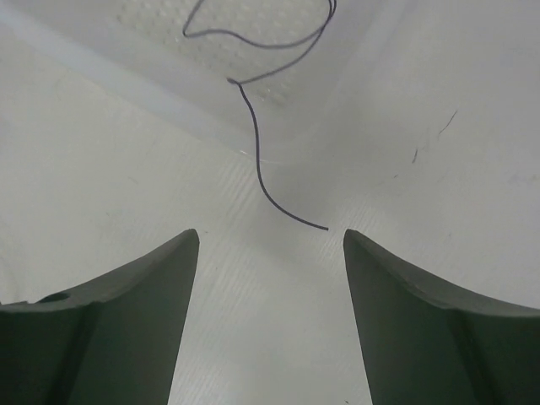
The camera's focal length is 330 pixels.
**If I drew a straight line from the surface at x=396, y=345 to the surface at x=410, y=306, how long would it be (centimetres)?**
1.6 cm

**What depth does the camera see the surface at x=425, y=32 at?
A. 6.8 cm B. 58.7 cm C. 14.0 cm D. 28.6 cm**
D

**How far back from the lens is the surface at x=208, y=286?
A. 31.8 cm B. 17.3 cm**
A

